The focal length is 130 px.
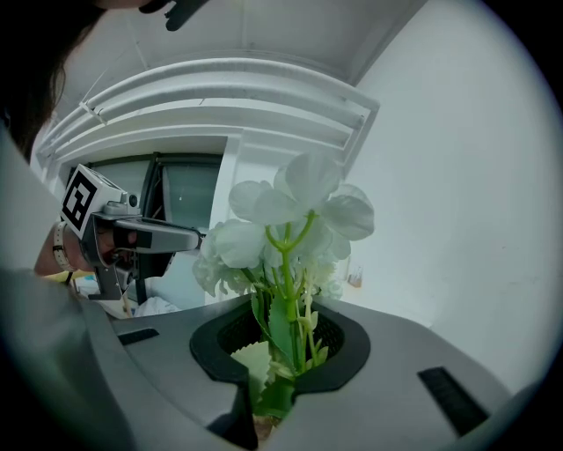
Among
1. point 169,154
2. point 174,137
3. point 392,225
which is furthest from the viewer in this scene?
point 169,154

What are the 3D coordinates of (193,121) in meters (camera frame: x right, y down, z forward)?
(-0.794, -0.935, 0.876)

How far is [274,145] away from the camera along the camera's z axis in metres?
0.990

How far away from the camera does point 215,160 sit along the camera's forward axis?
3.680 feet

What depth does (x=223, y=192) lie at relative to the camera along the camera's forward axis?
0.869 metres

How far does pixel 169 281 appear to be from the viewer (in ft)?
3.490

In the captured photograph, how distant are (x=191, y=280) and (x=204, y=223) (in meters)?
0.606

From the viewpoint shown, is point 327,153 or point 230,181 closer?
point 230,181

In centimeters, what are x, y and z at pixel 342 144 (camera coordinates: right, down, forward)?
(57.3, -77.9, 109.3)

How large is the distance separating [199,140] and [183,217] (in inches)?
32.35

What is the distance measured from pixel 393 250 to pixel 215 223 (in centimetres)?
108.1

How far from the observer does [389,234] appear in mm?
598

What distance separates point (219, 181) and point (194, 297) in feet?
3.794

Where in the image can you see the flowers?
[291,221]

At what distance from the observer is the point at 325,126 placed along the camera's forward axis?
3.123ft

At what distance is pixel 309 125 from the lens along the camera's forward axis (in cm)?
96.4

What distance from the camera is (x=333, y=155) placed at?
1.087 meters

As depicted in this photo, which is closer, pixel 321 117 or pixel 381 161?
pixel 381 161
